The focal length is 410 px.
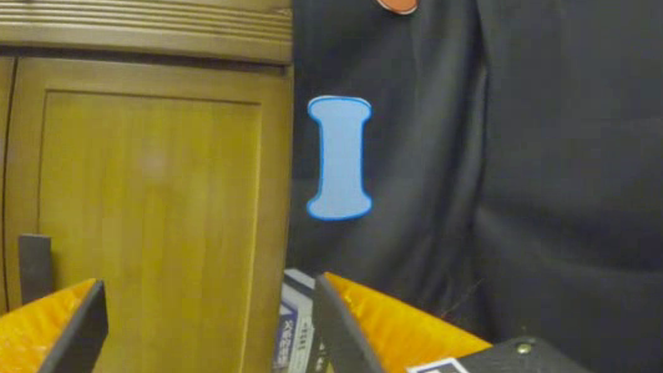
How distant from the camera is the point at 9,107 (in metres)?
0.26

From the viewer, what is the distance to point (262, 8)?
36.8 cm

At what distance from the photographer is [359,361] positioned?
110 mm

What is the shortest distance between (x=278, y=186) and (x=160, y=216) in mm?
120

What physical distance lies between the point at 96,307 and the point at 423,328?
0.377ft

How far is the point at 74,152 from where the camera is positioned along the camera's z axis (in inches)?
11.85

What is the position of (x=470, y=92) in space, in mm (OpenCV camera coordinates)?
(400, -268, 1048)

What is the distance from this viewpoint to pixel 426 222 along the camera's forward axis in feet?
3.25

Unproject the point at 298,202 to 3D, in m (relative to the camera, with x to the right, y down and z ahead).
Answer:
(-0.069, 0.039, 0.852)

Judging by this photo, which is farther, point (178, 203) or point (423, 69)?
point (423, 69)

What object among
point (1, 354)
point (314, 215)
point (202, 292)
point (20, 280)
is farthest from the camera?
point (314, 215)

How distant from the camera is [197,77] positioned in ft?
1.15

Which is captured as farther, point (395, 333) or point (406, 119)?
point (406, 119)

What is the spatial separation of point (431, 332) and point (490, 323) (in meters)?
1.05

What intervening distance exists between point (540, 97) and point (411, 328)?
3.325ft

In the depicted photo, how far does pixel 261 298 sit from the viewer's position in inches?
15.89

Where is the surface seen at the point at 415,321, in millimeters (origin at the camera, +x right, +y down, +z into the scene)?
(30, 50, 125)

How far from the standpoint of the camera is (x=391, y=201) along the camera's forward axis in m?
0.95

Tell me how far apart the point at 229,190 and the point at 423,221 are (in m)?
0.69

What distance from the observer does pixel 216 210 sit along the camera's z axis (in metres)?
0.37

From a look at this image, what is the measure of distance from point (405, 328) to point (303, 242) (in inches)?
29.69

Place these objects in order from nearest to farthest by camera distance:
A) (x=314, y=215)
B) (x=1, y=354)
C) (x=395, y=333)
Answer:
(x=1, y=354) < (x=395, y=333) < (x=314, y=215)

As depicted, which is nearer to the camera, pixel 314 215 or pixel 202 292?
pixel 202 292
